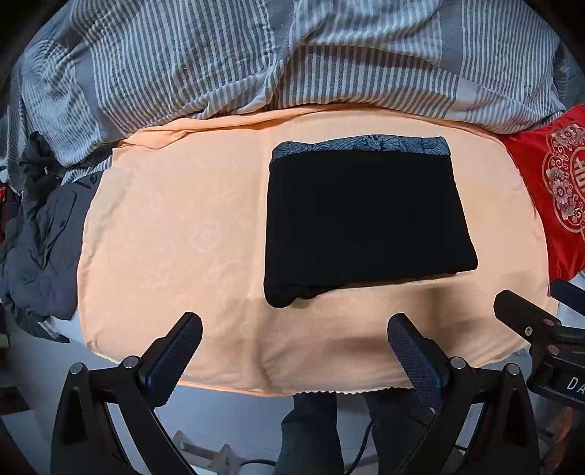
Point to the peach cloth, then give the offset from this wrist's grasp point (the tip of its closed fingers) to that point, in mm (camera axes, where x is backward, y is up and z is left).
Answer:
[175, 233], offset (-204, 64, 197)

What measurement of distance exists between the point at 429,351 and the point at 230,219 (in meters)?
0.32

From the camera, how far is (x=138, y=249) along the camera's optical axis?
327mm

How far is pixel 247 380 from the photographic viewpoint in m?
0.31

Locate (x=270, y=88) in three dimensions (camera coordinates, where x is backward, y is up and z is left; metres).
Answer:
(-0.330, 0.290, 0.045)

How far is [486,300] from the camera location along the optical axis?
28.5 centimetres

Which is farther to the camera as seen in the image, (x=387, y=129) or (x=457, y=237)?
(x=387, y=129)

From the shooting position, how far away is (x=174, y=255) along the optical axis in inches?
12.79

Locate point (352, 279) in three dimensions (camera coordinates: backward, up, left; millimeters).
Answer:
(-244, -31, -62)

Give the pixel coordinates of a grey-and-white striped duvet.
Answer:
(256, 54)

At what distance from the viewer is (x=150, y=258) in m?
0.32

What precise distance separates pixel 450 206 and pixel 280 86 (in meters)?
0.36

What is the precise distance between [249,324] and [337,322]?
0.404ft

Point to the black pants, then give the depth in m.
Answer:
(365, 219), 0.254 m

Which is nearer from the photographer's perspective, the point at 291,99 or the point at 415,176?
the point at 415,176

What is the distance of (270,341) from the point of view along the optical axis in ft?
1.00

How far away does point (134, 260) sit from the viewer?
323 millimetres

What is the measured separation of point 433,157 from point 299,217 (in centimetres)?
20.6

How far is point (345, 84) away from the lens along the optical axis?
330 mm
